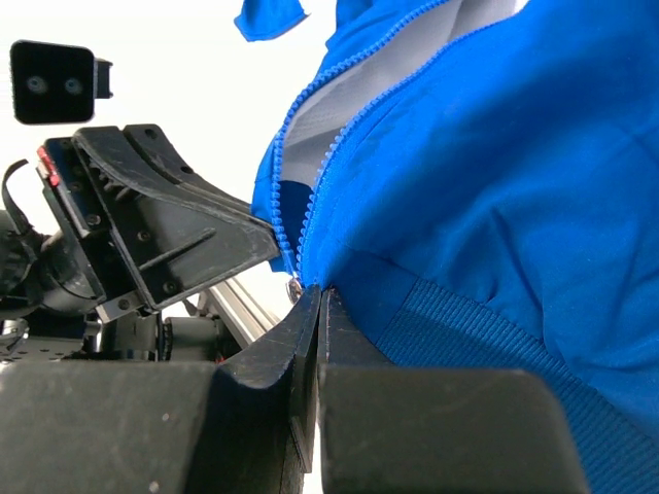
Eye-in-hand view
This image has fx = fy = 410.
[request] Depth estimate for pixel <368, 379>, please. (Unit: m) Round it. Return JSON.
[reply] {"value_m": 0.03}
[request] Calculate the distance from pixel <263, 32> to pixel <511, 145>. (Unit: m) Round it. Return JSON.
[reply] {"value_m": 0.45}
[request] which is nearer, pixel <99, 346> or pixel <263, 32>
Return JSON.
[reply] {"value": "pixel <99, 346>"}
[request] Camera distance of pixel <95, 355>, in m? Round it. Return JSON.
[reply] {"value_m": 0.37}
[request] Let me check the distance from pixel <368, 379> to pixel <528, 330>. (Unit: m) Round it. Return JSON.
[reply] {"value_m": 0.13}
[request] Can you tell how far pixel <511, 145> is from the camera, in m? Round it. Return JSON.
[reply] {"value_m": 0.15}
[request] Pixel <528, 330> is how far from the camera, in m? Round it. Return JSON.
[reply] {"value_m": 0.14}
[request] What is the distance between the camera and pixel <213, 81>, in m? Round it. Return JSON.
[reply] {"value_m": 0.66}
